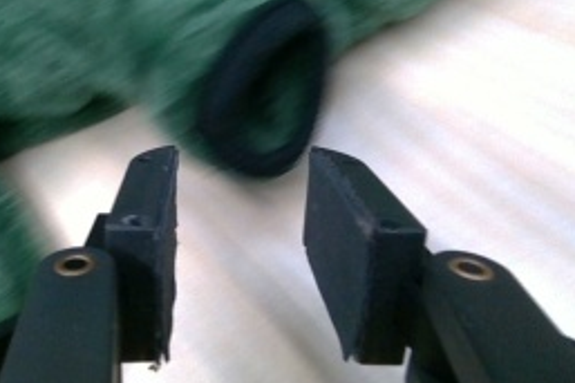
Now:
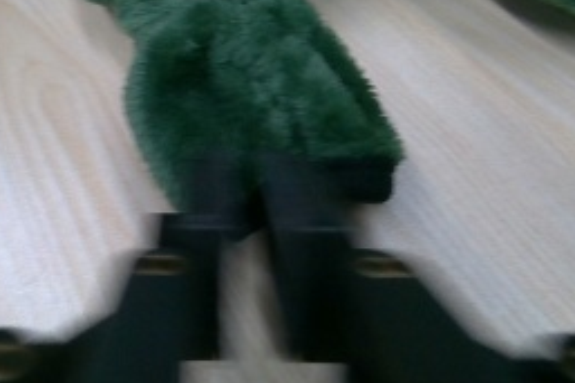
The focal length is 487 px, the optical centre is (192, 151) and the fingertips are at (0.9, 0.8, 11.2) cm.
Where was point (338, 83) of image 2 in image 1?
[5, 293]
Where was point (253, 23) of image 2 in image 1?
out of view
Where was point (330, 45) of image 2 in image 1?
[11, 243]
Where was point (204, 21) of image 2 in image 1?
out of view
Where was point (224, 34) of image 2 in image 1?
out of view
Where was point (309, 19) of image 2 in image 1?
out of view
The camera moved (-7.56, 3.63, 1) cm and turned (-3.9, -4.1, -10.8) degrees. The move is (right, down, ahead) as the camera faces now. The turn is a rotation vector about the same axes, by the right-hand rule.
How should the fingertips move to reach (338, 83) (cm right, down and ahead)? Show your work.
Same point in image 1: (5, 293)
Lens distortion: small
With the camera's turn undone = (5, 293) rotated by (3.9, 4.1, 10.8) degrees = (27, 222)
Parallax in x = 27 - 338 = -311 px
Pixels from centre = 27 - 192 = -165 px
Depth = (focal length × move right - pixels from centre × move ahead) / parallax = (487 × (-7.56) - (-165) × 1) / (-311) = (-3681.72 - (-165)) / (-311) = -3516.72 / (-311) = 11.3 cm
Right of the camera = (x - centre x) × depth / focal length = (338 - 192) × 11.3 / 487 = 3.4 cm
Down from the camera = (y - centre y) × depth / focal length = (83 - 151) × 11.3 / 487 = -1.6 cm
From the fingertips = (right, down, depth) - fingertips = (3.4, -1.6, 11.3) - (0.9, 0.8, 11.2) = (2.5, -2.4, 0.1) cm
Between the fingers? no
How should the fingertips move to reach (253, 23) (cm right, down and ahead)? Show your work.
Same point in image 1: out of view, so can't triangulate
Estimated depth ≈ 12.7 cm
Right of the camera = (x - centre x) × depth / focal length = (253 - 192) × 12.7 / 487 = 1.6 cm
Down from the camera = (y - centre y) × depth / focal length = (23 - 151) × 12.7 / 487 = -3.3 cm
From the fingertips = (right, down, depth) - fingertips = (1.6, -3.3, 12.7) - (0.9, 0.8, 11.2) = (0.7, -4.1, 1.5) cm
Between the fingers? no
